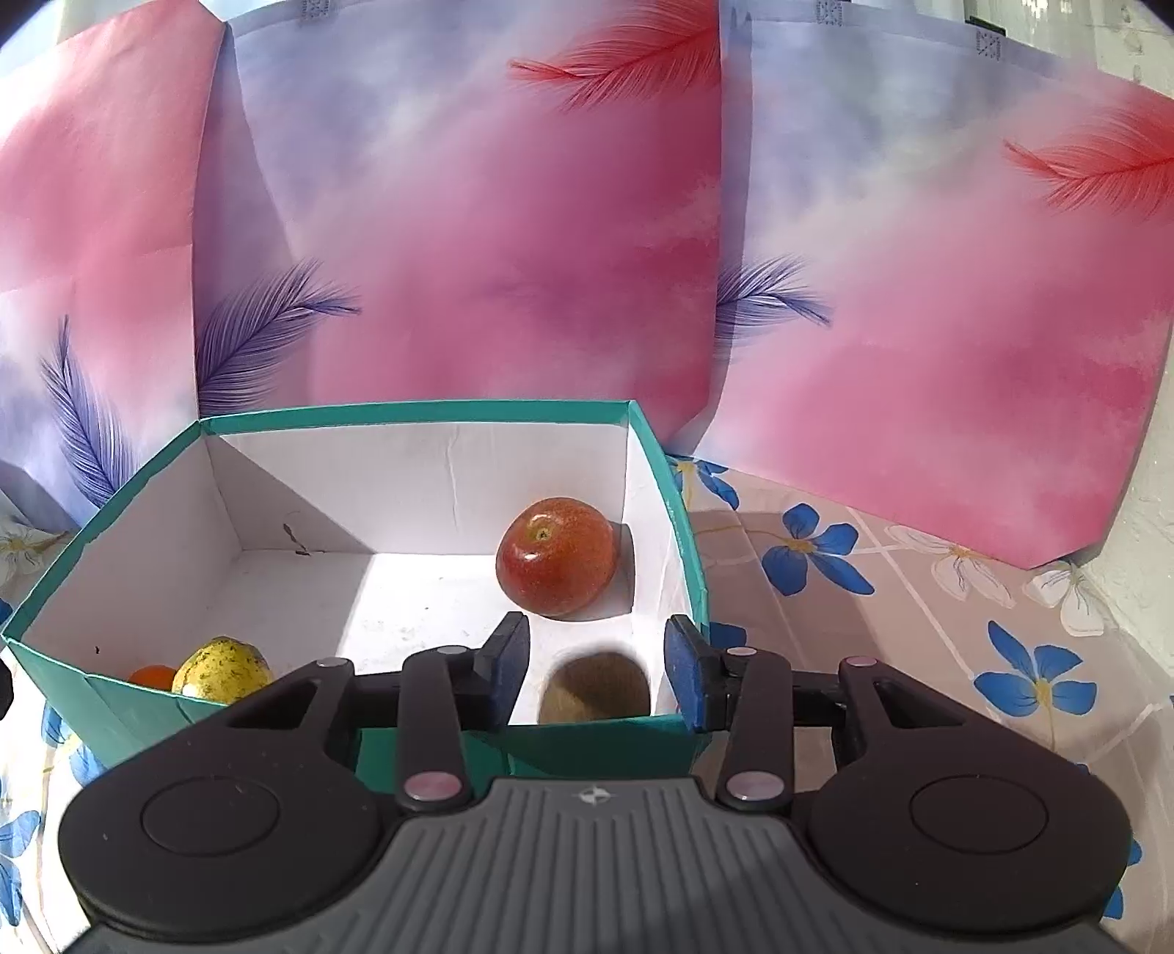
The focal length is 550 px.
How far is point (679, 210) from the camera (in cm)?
35.3
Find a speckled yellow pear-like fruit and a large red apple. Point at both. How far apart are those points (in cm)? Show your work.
Speckled yellow pear-like fruit: at (221, 671), depth ≈ 19.0 cm
Large red apple: at (560, 551), depth ≈ 29.1 cm
Offset in the image plane ≈ 15.2 cm
Depth offset = 29.1 − 19.0 = 10.1 cm
Straight-line distance = √(offset in the image plane² + depth offset²) = √(15.2² + 10.1²) = 18.2 cm
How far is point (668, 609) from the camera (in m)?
0.222
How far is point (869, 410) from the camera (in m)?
0.378
